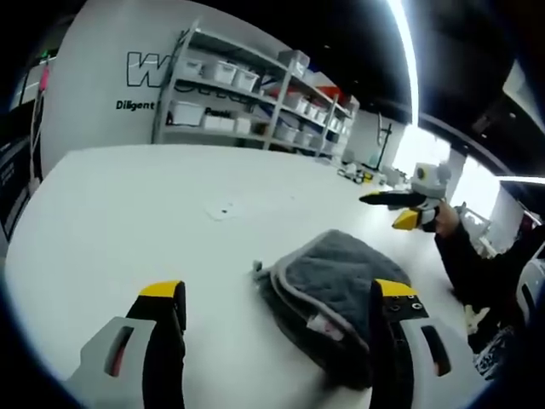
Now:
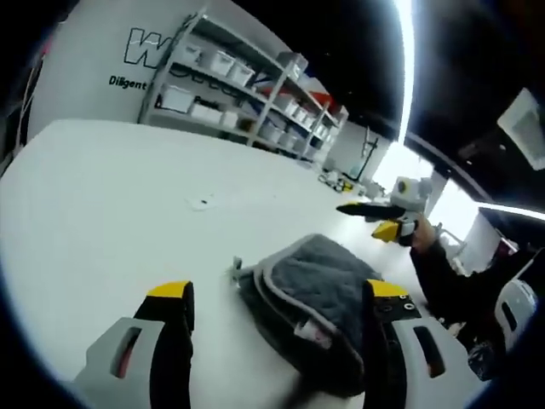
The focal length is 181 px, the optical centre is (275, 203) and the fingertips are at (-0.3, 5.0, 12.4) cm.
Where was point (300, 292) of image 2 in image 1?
[311, 288]
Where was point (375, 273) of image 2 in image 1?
[393, 263]
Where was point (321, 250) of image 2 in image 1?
[336, 246]
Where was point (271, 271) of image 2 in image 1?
[285, 270]
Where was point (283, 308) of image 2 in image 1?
[296, 304]
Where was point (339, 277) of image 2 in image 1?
[352, 271]
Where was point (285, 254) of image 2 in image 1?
[299, 253]
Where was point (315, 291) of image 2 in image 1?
[326, 286]
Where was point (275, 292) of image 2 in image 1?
[288, 289]
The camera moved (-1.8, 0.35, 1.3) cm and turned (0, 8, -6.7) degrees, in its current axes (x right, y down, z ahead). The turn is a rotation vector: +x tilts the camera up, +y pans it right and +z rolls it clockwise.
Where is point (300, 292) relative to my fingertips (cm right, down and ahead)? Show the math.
In image 1: (311, 288)
Lens distortion: small
With the camera's turn undone = (311, 288) rotated by (0, -8, 6.7) degrees = (275, 289)
Parallax in x = 275 - 300 = -25 px
Pixels from centre = 275 - 275 = 0 px
Depth = (focal length · move right - pixels from centre · move ahead) / parallax = (181 · (-1.8) - 0 · 1.3) / (-25) = (-325.8 - 0) / (-25) = -325.8 / (-25) = 13.0 cm
Right of the camera ≈ 2.0 cm
Down from the camera ≈ 7.1 cm
Offset = (right, down, depth) - fingertips = (2.0, 7.1, 13.0) - (-0.3, 5.0, 12.4) = (2.3, 2.1, 0.6) cm
Between the fingers? no
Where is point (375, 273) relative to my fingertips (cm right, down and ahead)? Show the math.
In image 1: (393, 263)
Lens distortion: too large to triangulate
Depth ≈ 23.4 cm
Right of the camera ≈ 15.3 cm
Down from the camera ≈ 10.7 cm
Offset = (right, down, depth) - fingertips = (15.3, 10.7, 23.4) - (-0.3, 5.0, 12.4) = (15.6, 5.7, 11.0) cm
Between the fingers? no
